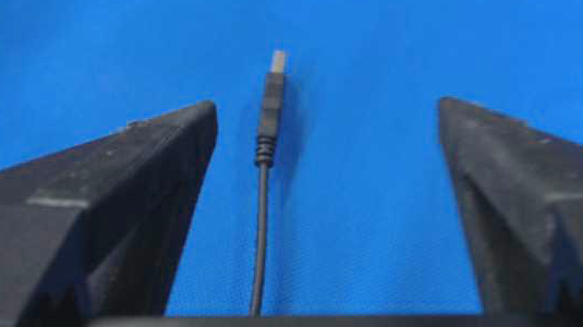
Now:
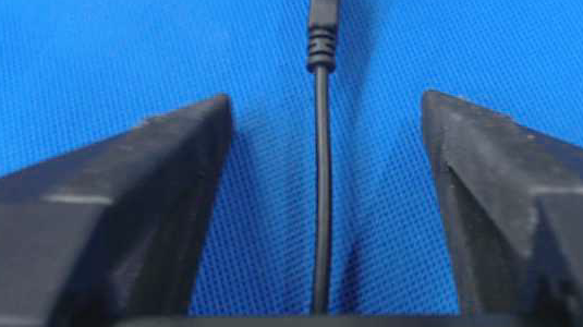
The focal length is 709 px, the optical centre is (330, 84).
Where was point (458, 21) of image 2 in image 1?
[361, 137]
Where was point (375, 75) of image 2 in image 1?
[301, 172]
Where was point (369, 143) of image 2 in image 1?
[294, 219]
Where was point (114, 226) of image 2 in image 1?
on the gripper
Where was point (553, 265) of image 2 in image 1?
on the gripper
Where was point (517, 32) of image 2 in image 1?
[400, 147]
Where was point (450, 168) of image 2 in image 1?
on the gripper
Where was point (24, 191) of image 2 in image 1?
on the gripper
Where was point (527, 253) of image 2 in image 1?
on the gripper
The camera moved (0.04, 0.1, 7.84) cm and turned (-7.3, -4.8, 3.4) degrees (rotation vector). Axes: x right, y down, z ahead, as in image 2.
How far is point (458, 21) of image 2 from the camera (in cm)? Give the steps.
Same point in image 1: (361, 137)
Lens distortion: small
With the camera's turn undone = (361, 137) rotated by (7.3, 4.8, -3.4) degrees = (421, 43)
Disparity in x = 421 - 458 = -37 px
Pixels from centre = 421 - 330 = 91 px
Depth = (focal length * move right - pixels from centre * move ahead) / disparity = (709 * 0.04 - 91 * 7.84) / (-37) = (28.36 - 713.44) / (-37) = -685.08 / (-37) = 18.5 cm
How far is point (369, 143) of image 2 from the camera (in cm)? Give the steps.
Same point in image 1: (294, 219)
Lens distortion: small
With the camera's turn undone = (294, 219) rotated by (7.3, 4.8, -3.4) degrees = (359, 127)
Disparity in y = 127 - 143 = -16 px
Pixels from centre = 127 - 84 = 43 px
Depth = (focal length * move down - pixels from centre * move ahead) / disparity = (709 * 0.1 - 43 * 7.84) / (-16) = (70.9 - 337.12) / (-16) = -266.22 / (-16) = 16.6 cm
